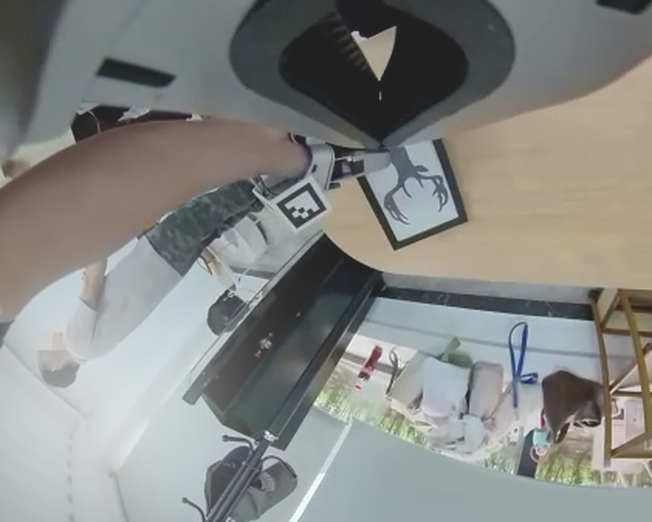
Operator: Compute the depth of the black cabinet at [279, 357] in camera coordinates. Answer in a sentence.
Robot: I'd estimate 34.7 in.
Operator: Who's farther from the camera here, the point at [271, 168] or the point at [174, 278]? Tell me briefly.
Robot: The point at [174, 278].
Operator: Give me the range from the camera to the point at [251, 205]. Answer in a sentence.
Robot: It's 54.3 in away.
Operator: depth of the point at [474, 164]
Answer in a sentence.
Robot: The point at [474, 164] sits about 12.0 in away.
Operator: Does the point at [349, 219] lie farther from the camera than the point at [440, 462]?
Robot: no
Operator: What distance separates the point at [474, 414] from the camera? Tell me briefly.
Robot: Roughly 24.1 in.
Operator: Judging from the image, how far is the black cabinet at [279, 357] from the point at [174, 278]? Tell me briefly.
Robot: 24.7 in
